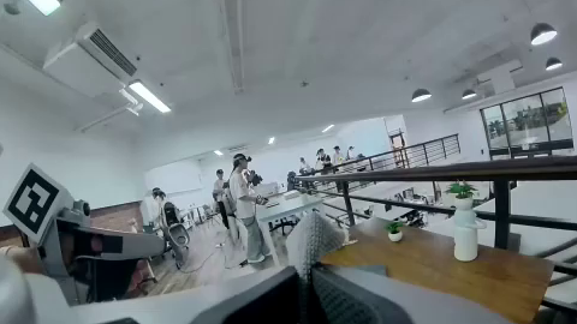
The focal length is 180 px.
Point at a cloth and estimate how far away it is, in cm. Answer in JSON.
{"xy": [308, 231], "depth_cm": 10.5}
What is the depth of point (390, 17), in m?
2.411
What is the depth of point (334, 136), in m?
5.084
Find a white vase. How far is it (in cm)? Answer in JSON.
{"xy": [464, 231], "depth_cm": 43.7}
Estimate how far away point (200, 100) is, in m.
3.663
